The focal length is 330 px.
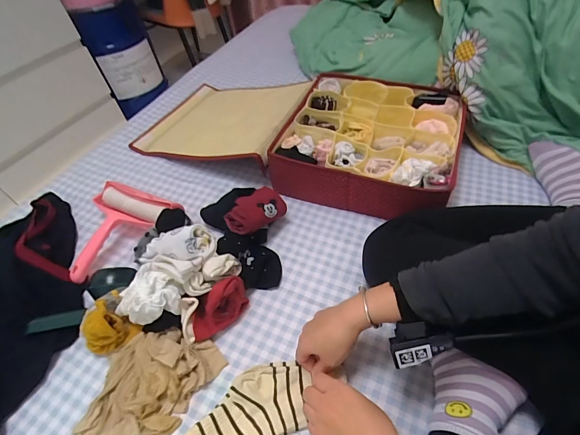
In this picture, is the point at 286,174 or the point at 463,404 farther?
the point at 286,174

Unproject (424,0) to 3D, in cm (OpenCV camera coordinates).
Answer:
(35.7, -57.5, 84.8)

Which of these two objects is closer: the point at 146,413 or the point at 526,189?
the point at 146,413

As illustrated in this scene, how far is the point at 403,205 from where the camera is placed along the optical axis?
1.842 ft

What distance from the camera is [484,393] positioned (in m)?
0.40

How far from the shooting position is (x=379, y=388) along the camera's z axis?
43.9cm

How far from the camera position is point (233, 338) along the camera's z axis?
0.50 meters

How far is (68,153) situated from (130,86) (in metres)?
0.42

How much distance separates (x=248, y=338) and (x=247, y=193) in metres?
0.29

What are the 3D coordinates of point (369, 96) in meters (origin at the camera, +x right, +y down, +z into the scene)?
(0.195, -0.296, 0.793)

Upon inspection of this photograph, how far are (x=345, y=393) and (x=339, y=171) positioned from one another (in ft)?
1.15

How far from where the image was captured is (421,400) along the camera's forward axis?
16.98 inches

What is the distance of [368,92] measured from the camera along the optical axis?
0.78 meters

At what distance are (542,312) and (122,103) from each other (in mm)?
1900

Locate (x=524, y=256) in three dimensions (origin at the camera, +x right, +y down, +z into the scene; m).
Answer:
(0.227, 0.038, 0.301)

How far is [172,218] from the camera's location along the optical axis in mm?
603

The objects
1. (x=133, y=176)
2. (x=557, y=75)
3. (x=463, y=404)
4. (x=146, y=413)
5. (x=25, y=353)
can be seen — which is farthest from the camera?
(x=133, y=176)

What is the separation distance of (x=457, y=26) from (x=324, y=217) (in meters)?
0.50

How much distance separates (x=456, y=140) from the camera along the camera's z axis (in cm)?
60.9

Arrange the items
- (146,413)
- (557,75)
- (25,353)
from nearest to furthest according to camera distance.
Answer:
(146,413), (25,353), (557,75)

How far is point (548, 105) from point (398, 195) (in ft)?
1.39

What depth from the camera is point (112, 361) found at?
1.589ft
